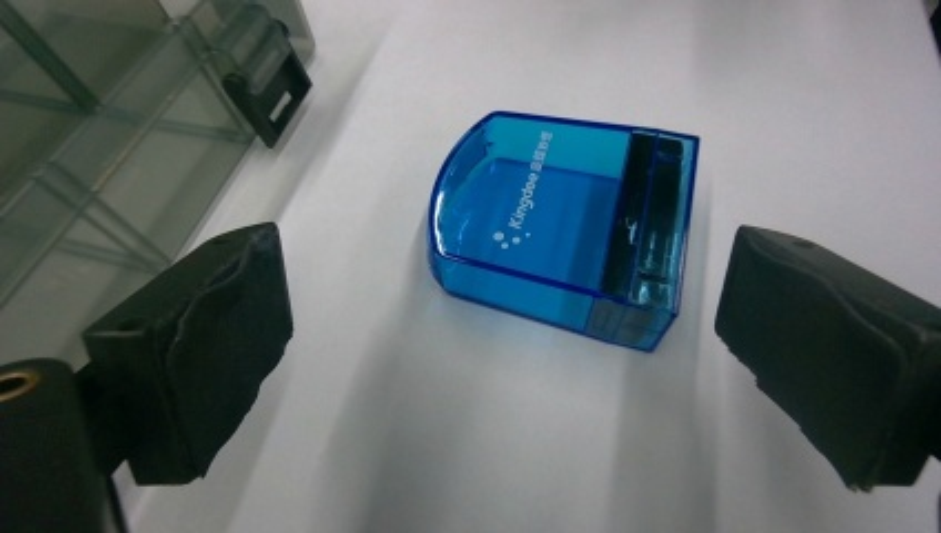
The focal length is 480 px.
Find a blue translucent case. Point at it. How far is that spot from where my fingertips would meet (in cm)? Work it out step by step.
Where the fingertips would meet: at (514, 294), depth ≈ 11.2 cm
Blue translucent case: at (562, 194), depth ≈ 11.7 cm
Ahead = object depth − fingertip depth = 11.7 − 11.2 = 0.5 cm
Right of the fingertips ≈ 1.2 cm
Down from the fingertips ≈ -2.4 cm
Total distance = √(ahead² + right² + down²) = √(0.5² + 1.2² + (-2.4)²) = 2.7 cm
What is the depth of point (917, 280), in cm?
11.6
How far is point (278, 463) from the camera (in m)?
0.104
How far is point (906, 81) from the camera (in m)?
0.149
